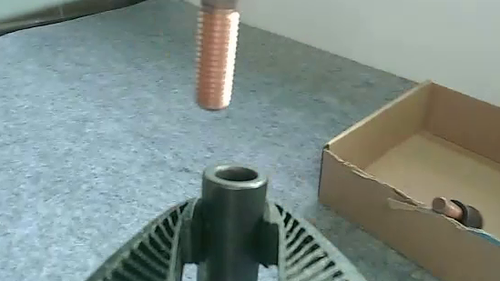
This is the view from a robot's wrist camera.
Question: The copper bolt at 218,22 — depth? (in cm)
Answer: The camera is 9.6 centimeters from the copper bolt at 218,22.

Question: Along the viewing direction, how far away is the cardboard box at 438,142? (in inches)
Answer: Around 14.7 inches.

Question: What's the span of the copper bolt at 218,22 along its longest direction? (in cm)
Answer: Roughly 2.6 centimeters.

